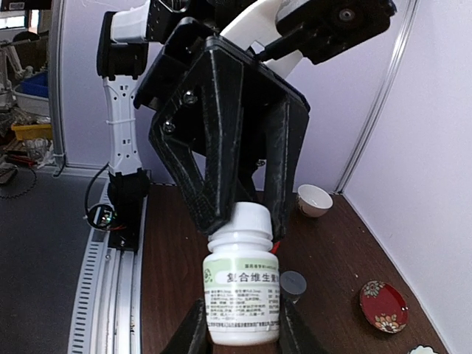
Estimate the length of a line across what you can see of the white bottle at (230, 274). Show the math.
Physical size ~ 2.7 cm
Edges: (203, 276), (278, 272)
Apparent size = sqrt((278 - 203)**2 + (276 - 272)**2) = 75 px
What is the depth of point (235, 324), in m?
0.071
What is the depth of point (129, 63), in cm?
40.0
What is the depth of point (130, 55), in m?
0.396
